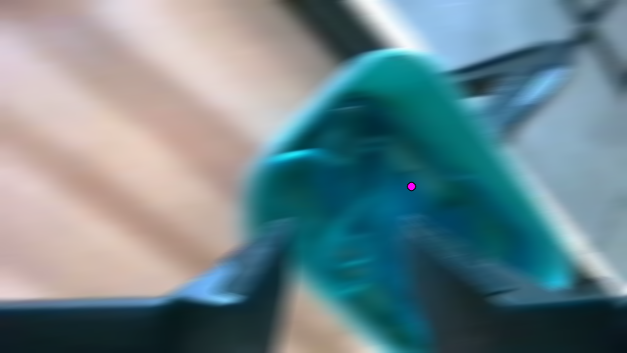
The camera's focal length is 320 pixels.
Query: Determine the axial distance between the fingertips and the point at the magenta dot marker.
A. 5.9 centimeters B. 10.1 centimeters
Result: A. 5.9 centimeters
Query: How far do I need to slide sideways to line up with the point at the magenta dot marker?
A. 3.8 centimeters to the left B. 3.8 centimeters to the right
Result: B. 3.8 centimeters to the right
